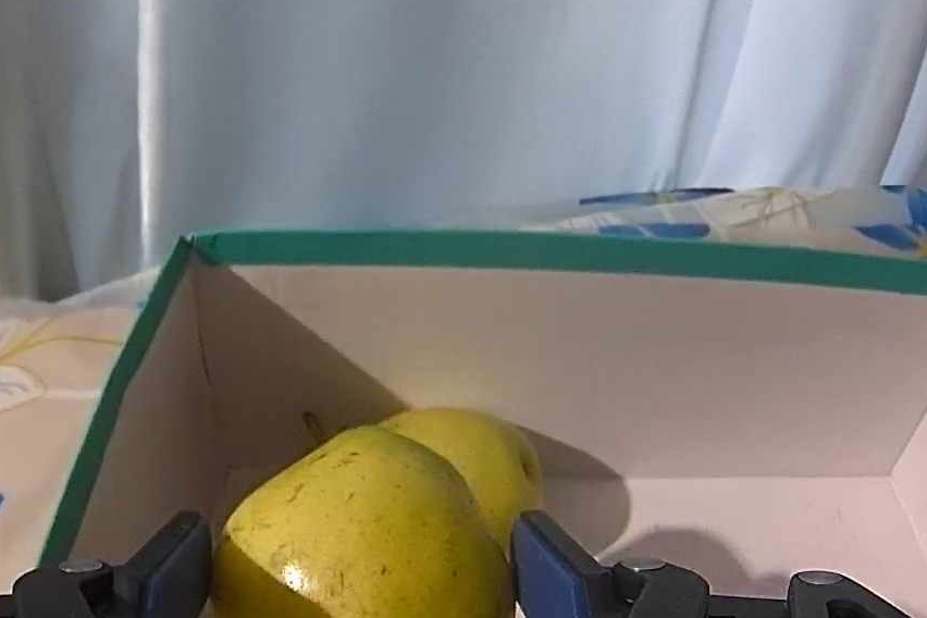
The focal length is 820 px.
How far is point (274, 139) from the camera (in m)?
0.397
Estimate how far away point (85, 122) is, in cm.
37.9
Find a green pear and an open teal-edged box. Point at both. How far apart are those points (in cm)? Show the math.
Green pear: at (361, 580), depth ≈ 12.0 cm
Open teal-edged box: at (584, 250), depth ≈ 23.7 cm
Gap in the image plane ≈ 9.2 cm
Depth gap = 23.7 − 12.0 = 11.7 cm
Straight-line distance = √(gap in the image plane² + depth gap²) = √(9.2² + 11.7²) = 14.9 cm
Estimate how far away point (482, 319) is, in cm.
25.3
